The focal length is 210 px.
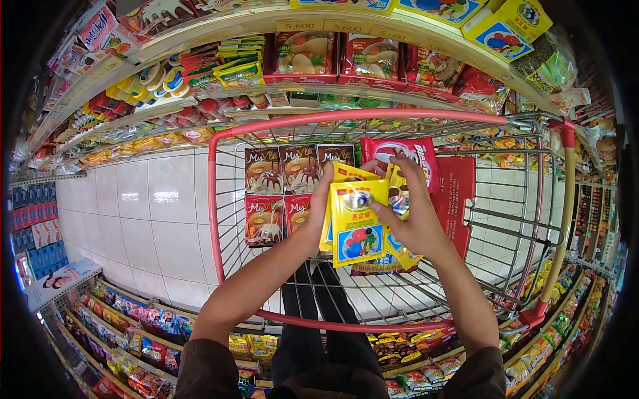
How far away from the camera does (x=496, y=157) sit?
910 mm

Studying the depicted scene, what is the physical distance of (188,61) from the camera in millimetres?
260

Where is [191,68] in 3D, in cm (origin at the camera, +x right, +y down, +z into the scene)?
(-24.7, -24.0, 26.9)

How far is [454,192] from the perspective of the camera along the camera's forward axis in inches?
15.94

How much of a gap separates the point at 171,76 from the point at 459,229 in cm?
70.4

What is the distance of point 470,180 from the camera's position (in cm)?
36.2

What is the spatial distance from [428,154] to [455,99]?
0.163 meters

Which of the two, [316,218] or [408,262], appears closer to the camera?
[316,218]

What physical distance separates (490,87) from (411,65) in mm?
186

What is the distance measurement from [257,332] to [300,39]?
1.346m

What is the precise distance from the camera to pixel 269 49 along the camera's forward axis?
32.1cm

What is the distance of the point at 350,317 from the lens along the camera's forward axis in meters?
0.727

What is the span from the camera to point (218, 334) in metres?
0.222

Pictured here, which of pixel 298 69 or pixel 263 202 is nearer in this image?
pixel 298 69

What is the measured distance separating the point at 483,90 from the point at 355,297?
4.132 feet

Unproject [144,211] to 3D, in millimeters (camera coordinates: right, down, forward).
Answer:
(-1268, 111, 1044)

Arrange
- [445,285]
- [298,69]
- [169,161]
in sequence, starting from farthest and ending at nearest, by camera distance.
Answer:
[169,161] > [298,69] > [445,285]

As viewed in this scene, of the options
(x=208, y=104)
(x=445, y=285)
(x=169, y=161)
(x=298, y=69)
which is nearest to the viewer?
(x=445, y=285)

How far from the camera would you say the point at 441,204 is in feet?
1.455

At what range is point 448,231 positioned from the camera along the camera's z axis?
0.418 meters

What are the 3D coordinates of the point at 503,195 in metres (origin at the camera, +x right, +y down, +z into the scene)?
(1.580, -0.003, 1.252)

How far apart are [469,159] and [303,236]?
0.384 meters
